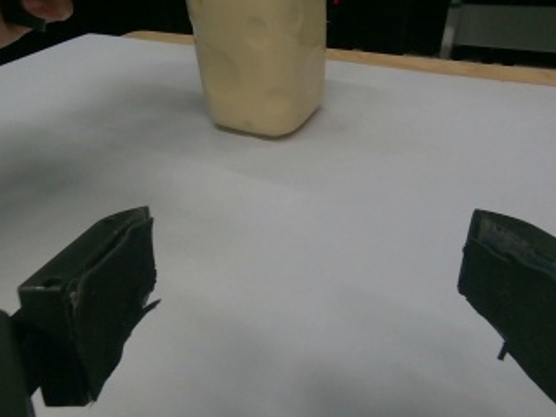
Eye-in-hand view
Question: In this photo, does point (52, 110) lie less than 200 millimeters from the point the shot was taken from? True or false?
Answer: False

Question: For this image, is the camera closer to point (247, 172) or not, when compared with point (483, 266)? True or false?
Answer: False

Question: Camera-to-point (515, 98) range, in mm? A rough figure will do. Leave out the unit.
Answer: 326

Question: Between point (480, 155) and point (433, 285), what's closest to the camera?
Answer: point (433, 285)

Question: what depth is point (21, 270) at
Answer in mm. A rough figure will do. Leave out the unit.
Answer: 209

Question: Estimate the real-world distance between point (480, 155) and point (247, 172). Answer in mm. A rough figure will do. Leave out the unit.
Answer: 162

